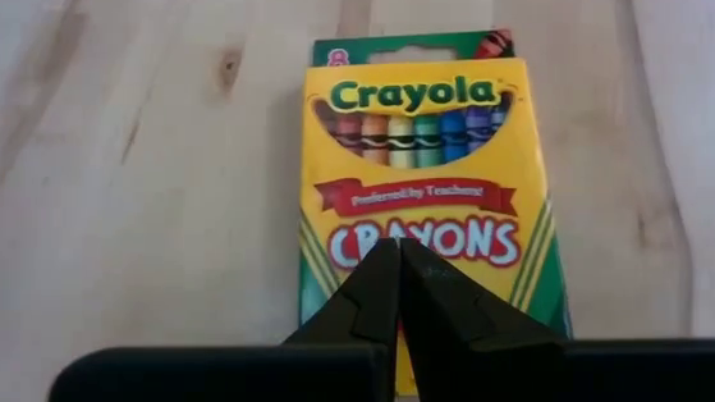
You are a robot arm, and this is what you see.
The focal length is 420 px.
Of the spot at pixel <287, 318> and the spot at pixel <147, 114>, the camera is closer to the spot at pixel <287, 318>.
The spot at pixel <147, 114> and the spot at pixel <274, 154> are 1.9 inches apart.
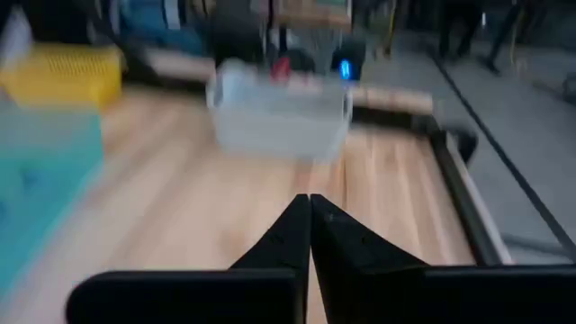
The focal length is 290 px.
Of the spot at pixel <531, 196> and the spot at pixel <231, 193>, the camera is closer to the spot at pixel <231, 193>.
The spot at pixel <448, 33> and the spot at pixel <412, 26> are 22.1 inches apart.
